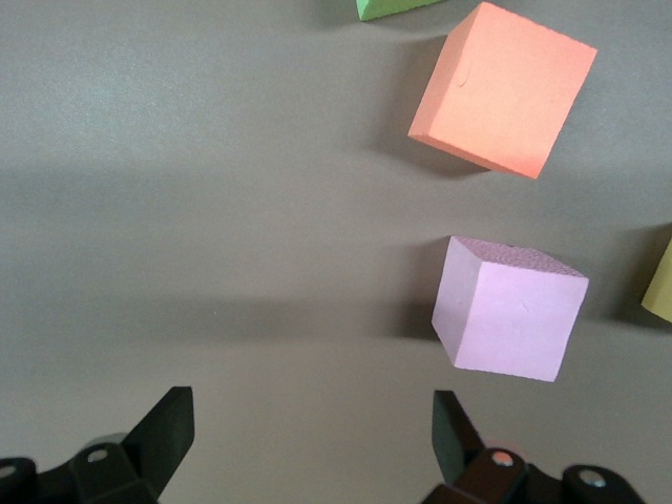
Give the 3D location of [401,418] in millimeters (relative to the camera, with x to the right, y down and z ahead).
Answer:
(47, 121, 303)

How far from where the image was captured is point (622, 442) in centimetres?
31.1

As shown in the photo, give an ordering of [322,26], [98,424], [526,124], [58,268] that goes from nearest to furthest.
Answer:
[526,124]
[322,26]
[58,268]
[98,424]

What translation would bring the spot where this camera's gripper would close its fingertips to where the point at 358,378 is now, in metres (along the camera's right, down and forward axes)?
(0.024, 0.026, 0.130)

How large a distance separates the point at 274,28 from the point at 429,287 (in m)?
0.187

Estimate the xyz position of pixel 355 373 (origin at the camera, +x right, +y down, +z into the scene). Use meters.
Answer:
(0.012, 0.084, 0.293)

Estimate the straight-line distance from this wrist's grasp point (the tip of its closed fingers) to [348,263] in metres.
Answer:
0.123

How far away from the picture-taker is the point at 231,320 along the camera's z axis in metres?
0.282

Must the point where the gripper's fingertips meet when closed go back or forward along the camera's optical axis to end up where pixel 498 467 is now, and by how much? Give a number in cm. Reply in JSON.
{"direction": "back", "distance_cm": 6.3}

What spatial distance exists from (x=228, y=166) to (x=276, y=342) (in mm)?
124

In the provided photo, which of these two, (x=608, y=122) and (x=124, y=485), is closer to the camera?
(x=124, y=485)

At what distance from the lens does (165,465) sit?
0.128 metres

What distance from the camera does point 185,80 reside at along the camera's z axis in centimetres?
24.1

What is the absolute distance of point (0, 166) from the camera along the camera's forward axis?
253 millimetres

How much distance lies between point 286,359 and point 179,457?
0.498ft

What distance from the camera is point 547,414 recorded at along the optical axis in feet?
0.997

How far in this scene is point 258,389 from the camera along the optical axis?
11.64 inches

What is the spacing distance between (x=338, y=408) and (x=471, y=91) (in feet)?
0.751

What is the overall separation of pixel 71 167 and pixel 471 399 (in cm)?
31.5

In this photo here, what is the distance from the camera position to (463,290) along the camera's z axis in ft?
0.762

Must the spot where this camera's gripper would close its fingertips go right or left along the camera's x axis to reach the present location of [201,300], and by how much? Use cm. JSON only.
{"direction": "left", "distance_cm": 8.4}

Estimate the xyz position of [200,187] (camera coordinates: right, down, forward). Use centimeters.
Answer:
(-8.8, -4.4, 25.8)

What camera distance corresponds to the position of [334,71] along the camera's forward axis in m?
0.241

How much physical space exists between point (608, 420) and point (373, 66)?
1.007ft

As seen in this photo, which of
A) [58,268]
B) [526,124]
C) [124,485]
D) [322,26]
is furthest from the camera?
[58,268]

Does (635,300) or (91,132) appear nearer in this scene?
(91,132)

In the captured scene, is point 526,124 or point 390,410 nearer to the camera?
point 526,124
